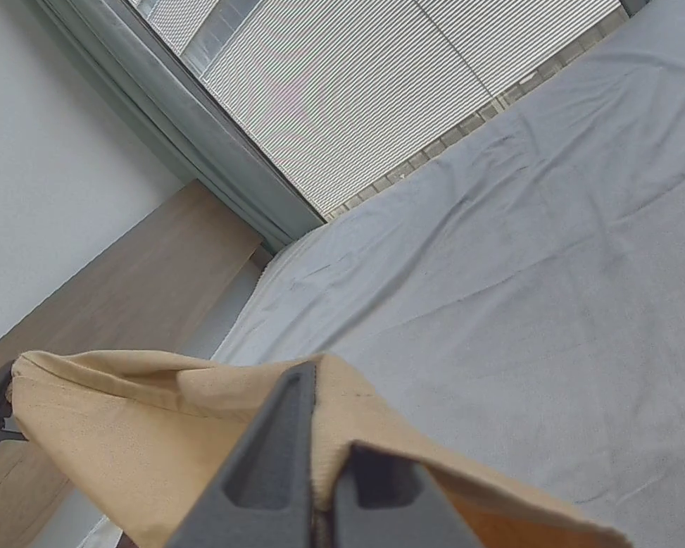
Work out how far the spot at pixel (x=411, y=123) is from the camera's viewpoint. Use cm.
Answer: 117.1 cm
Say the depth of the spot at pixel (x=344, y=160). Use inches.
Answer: 52.2 in
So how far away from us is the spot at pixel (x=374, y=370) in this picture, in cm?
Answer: 57.8 cm
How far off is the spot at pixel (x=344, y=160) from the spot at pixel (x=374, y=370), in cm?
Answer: 94.4 cm
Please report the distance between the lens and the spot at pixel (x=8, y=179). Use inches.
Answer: 35.4 in
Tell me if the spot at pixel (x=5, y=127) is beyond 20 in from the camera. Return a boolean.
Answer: true
